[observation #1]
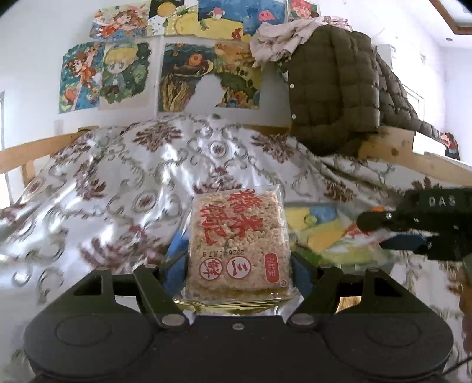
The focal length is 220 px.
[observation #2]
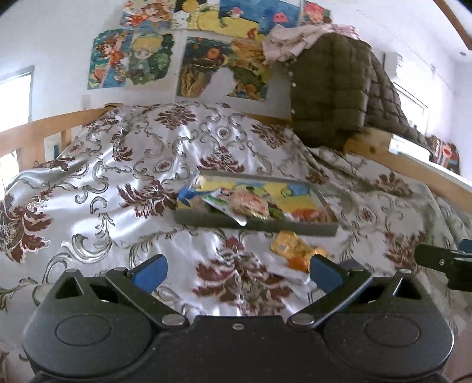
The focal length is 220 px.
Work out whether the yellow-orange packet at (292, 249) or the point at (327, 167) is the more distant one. point at (327, 167)
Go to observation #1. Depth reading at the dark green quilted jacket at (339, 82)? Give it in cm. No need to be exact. 71
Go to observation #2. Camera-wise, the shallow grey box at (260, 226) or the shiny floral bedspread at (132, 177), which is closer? shallow grey box
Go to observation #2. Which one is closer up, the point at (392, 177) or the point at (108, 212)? point at (108, 212)
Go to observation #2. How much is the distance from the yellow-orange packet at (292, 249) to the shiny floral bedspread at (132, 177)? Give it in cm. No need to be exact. 43
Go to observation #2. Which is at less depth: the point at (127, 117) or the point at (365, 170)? point at (365, 170)
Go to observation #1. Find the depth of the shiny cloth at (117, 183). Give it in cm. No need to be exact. 49
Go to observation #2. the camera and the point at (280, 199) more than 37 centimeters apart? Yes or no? yes
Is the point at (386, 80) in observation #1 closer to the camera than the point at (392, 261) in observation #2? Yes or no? no
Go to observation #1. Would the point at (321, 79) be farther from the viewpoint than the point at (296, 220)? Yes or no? yes
